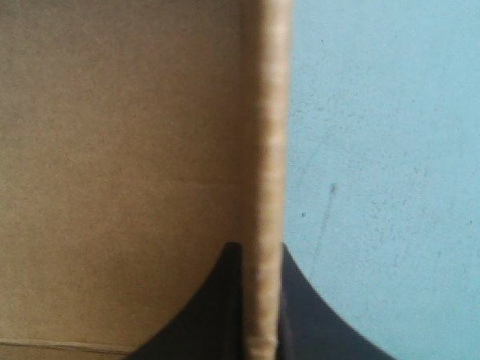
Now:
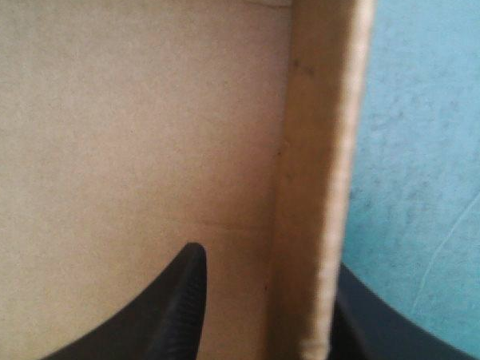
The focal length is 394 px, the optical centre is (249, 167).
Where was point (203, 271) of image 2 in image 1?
on the gripper
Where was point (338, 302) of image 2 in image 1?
on the gripper
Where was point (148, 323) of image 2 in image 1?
on the gripper
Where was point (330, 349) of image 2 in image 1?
on the gripper
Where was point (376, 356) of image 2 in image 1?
on the gripper
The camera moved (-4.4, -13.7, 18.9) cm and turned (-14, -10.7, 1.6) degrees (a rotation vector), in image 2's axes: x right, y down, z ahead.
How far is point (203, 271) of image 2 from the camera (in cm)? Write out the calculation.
Match in image 1: it moves with the camera, so can't triangulate
Depth ≈ 11.4 cm
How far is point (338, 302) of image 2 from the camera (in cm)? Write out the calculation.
Match in image 1: it moves with the camera, so can't triangulate
Depth ≈ 8.6 cm
